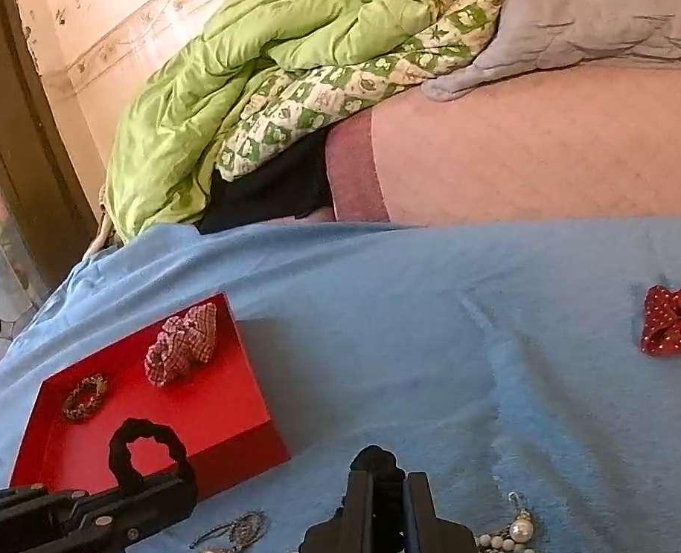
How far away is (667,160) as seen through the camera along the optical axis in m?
0.443

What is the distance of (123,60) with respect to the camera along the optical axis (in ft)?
3.375

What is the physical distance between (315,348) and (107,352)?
23.8 cm

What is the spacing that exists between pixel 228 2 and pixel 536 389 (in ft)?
2.724

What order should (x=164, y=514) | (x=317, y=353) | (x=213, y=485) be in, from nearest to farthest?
(x=164, y=514) → (x=213, y=485) → (x=317, y=353)

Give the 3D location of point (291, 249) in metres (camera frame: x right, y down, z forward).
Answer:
(-0.067, -0.038, 0.624)

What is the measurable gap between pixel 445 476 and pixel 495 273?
0.237 metres

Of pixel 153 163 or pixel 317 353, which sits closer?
pixel 317 353

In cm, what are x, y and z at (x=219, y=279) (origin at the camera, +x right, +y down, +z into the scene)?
(-16.3, 0.0, 60.6)

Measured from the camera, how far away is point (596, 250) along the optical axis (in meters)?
0.403

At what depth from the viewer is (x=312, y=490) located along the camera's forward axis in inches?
9.73

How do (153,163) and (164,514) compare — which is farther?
(153,163)

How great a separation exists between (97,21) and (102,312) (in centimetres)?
93.4

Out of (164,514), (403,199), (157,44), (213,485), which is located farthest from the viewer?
(157,44)

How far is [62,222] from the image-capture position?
3.714 feet

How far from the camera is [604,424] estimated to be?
0.220 meters

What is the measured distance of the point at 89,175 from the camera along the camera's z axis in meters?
1.203

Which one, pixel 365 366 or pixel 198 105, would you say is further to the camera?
pixel 198 105

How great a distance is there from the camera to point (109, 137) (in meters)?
1.181

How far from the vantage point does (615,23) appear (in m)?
0.427

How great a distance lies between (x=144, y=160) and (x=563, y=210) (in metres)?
0.684

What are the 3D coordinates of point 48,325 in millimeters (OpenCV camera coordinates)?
(-491, 56, 650)

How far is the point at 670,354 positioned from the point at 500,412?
13.1cm
